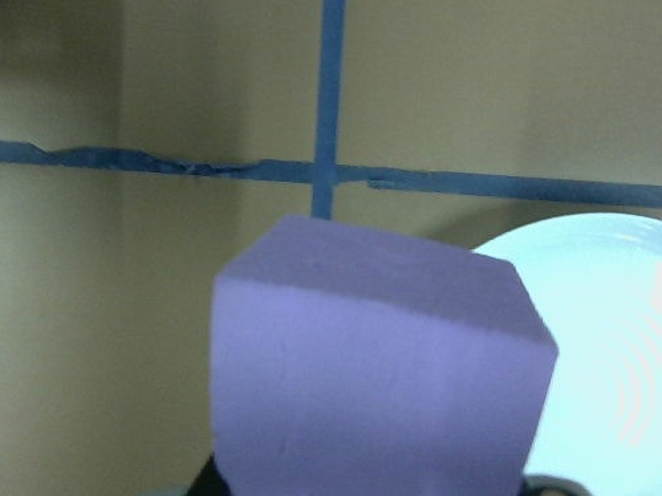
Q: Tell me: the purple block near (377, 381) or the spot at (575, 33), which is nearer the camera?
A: the purple block near (377, 381)
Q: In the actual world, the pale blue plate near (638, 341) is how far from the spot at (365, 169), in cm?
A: about 15.1 centimetres
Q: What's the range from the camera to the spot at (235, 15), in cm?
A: about 27.0 centimetres
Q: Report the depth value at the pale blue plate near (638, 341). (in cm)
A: about 29.2 centimetres
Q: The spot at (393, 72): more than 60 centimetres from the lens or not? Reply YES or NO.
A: NO
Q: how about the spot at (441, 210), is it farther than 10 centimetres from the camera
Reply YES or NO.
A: YES
